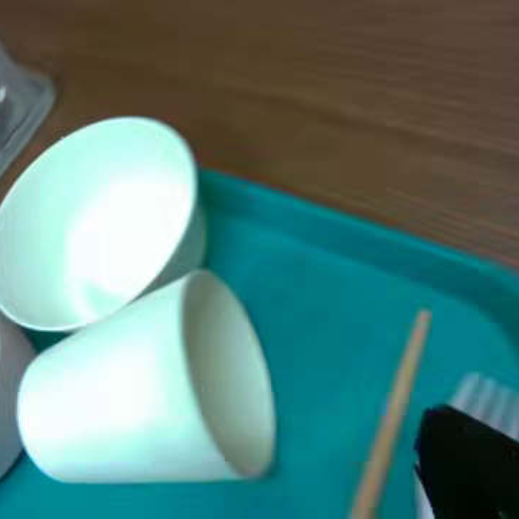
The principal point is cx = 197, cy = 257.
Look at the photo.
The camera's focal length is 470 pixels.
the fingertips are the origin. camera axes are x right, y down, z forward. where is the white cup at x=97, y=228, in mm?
[-58, -52, 175]
